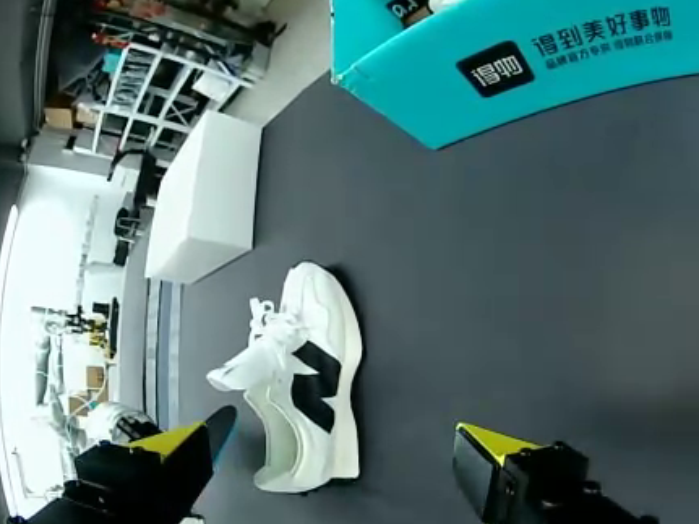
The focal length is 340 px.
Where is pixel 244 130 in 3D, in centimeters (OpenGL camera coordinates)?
(-23.0, 30.1, -70.1)

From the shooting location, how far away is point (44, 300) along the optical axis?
2912 mm

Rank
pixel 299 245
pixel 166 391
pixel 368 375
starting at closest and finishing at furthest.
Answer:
pixel 368 375
pixel 299 245
pixel 166 391

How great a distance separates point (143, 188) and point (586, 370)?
3.88m

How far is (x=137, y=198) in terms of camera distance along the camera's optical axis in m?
3.08

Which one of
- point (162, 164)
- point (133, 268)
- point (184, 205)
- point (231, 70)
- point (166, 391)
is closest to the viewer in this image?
point (184, 205)

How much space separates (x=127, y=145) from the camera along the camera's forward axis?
3.94 metres

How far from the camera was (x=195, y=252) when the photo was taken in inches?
24.97

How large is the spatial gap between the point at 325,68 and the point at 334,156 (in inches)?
80.07

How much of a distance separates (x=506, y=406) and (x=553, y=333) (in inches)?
3.07

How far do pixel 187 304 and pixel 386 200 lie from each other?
29.28 inches

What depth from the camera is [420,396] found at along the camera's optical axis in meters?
0.33

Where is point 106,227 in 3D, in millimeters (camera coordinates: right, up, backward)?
(-3049, 534, -3509)

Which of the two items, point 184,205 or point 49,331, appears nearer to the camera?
point 184,205

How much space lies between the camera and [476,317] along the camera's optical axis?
30.8 cm

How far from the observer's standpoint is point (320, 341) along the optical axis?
387 mm

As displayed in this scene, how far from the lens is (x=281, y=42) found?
2.90 m

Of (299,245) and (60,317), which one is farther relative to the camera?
(60,317)

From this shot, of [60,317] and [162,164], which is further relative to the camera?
[162,164]

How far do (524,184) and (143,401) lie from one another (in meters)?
1.71

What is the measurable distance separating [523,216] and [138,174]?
3870mm

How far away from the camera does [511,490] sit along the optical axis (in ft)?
0.20

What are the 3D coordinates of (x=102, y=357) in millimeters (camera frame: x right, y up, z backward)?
(-3043, -1088, -3277)
